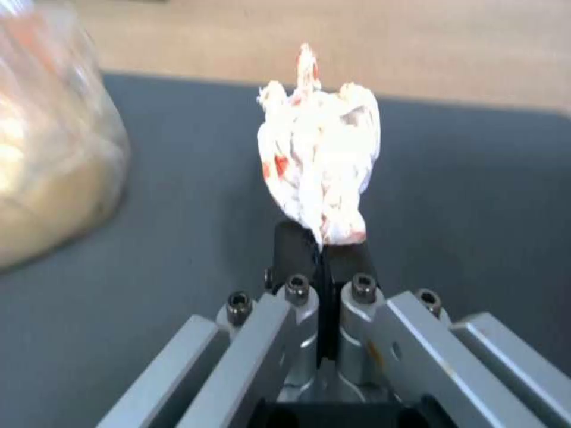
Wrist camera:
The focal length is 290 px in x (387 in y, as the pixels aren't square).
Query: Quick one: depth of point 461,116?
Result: 220 mm
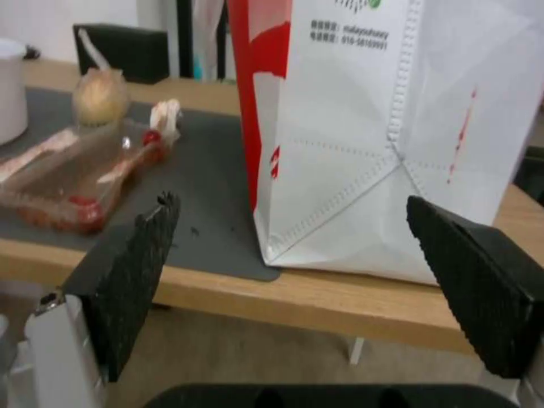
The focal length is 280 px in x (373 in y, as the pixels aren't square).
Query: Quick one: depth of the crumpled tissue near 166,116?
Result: 463 mm
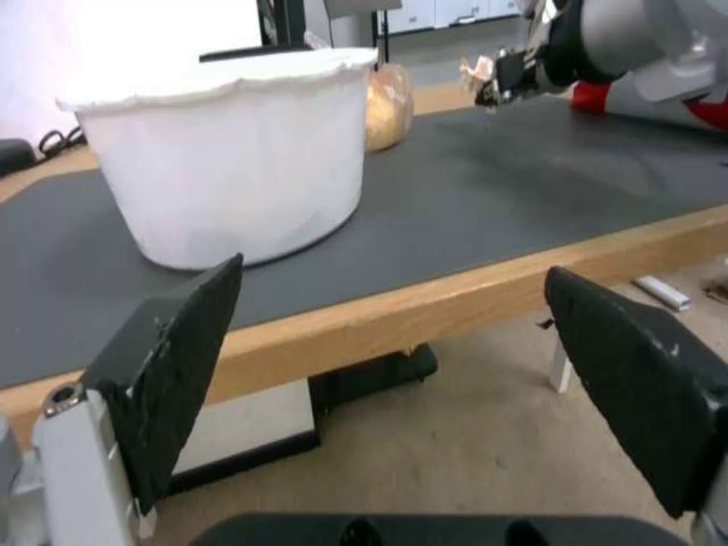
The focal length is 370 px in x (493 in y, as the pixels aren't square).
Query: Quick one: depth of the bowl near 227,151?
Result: 206 mm
